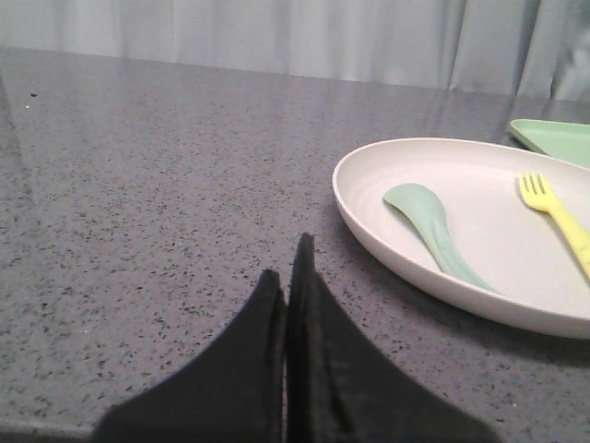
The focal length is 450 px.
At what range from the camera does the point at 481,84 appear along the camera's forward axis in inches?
28.61

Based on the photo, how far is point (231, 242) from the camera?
274 mm

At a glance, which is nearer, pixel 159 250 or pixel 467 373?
pixel 467 373

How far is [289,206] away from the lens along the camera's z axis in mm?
322

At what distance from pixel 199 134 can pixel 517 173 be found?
0.289 metres

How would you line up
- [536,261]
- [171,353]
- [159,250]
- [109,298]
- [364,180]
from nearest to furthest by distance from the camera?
[171,353], [109,298], [159,250], [536,261], [364,180]

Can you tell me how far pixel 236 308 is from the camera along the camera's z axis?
22.1 cm

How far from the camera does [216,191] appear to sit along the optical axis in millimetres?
334

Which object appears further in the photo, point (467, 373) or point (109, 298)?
point (109, 298)

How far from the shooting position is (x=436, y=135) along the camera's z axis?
50.9 cm

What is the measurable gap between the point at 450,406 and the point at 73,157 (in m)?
0.367

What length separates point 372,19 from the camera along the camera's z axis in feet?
2.274

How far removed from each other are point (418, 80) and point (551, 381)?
604 millimetres

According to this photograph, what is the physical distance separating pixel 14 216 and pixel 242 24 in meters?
0.514

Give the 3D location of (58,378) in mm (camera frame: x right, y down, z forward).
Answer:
(-92, 69, 177)

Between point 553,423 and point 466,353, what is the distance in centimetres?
4.2

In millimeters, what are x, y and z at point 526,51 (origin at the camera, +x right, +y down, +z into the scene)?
(357, -231, 705)

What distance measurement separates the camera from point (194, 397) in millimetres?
63

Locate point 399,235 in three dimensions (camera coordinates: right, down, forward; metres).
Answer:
(0.068, 0.023, 0.297)

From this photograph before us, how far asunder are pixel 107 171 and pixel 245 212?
12.1cm

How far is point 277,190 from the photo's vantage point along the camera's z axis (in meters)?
0.344

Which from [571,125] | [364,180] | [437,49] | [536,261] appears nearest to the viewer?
[536,261]

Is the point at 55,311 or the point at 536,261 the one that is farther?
the point at 536,261
